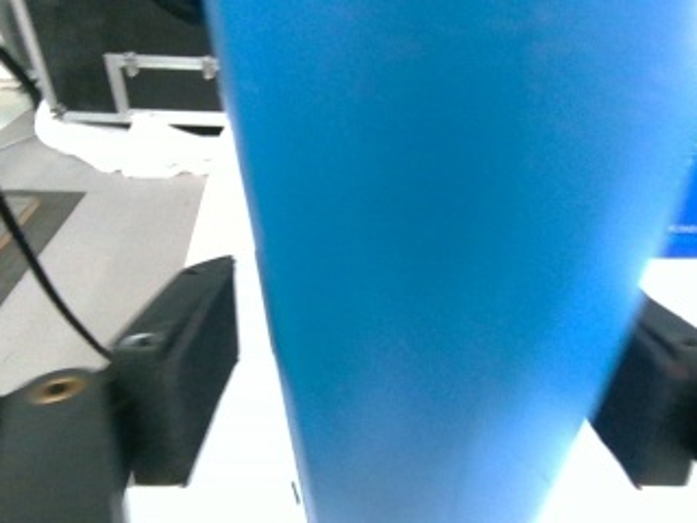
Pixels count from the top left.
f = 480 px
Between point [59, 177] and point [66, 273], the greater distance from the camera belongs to point [59, 177].
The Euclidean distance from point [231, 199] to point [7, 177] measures 1.77 metres.
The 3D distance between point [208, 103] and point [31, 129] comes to 0.81 metres.
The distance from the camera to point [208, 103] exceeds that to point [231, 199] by 1.53 metres.
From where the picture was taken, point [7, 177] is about 1.70 metres away.
